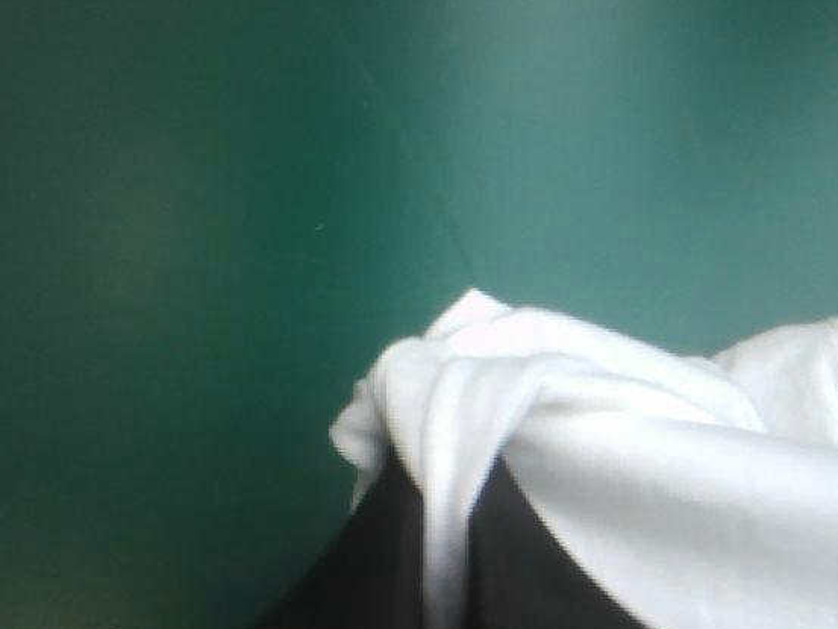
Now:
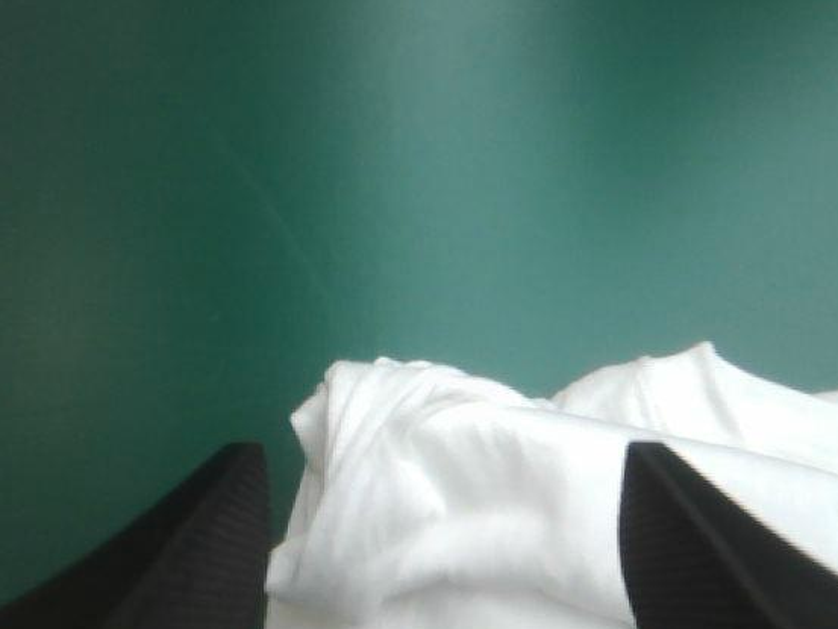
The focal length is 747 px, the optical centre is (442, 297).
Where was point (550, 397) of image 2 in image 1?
[711, 356]
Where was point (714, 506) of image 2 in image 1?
on the gripper
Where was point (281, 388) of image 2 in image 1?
[390, 313]
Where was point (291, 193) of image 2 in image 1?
[413, 86]
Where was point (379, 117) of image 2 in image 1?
[520, 3]
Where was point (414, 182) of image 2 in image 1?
[558, 83]
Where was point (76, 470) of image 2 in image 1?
[157, 384]
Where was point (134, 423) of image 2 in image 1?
[223, 337]
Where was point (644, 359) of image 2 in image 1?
[837, 320]
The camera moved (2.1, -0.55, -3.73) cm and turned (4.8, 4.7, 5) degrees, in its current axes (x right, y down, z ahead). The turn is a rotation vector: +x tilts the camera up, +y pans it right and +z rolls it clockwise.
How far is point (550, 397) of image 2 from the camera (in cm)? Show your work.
Match in image 1: (711, 356)
Lens distortion: small
Without the rotation = (711, 356) rotated by (-4.8, -4.7, -5) degrees = (652, 396)
Shift in x = 652 − 550 = 102 px
Pixels from centre = 652 − 442 = 210 px
Depth = (focal length × move right − pixels from centre × move ahead) ÷ shift = (747 × 2.1 − 210 × (-3.73)) ÷ 102 = (1568.7 − (-783.3)) ÷ 102 = 2352 ÷ 102 = 23.1 cm
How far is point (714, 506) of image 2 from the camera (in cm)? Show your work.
Match in image 1: it moves with the camera, so can't triangulate
Depth ≈ 9.4 cm
